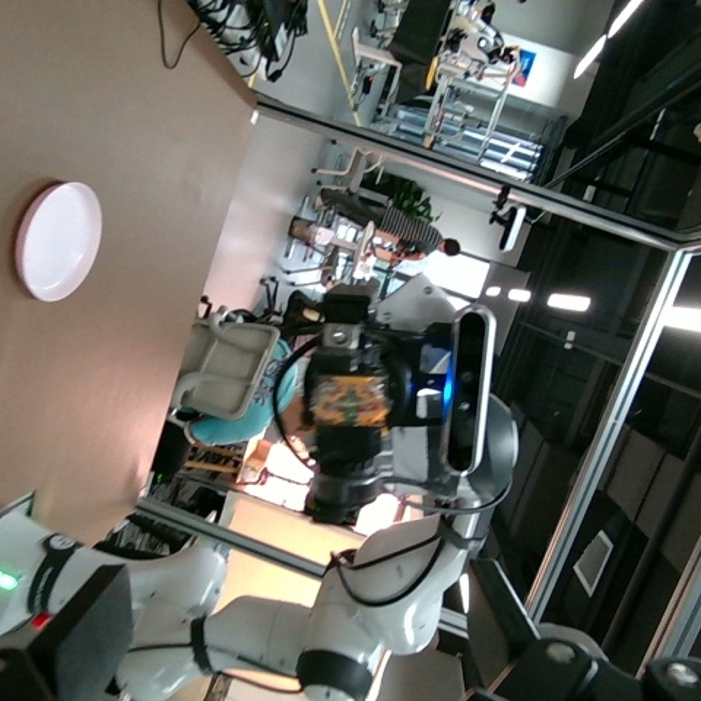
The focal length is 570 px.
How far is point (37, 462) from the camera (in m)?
1.02
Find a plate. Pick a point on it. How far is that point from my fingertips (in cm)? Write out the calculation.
Where the fingertips would meet: at (303, 570), depth ~ 16.4 cm
Plate: at (60, 230), depth ~ 84.4 cm
Forward = object depth - fingertip depth = 84.4 - 16.4 = 68.0 cm
Right of the fingertips ~ -40.7 cm
Down from the fingertips ~ -25.2 cm
Total distance = sqrt(forward**2 + right**2 + down**2) = sqrt(68.0**2 + (-40.7)**2 + (-25.2)**2) = 83.2 cm
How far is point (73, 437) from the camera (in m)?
1.13
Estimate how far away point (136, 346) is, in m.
1.30
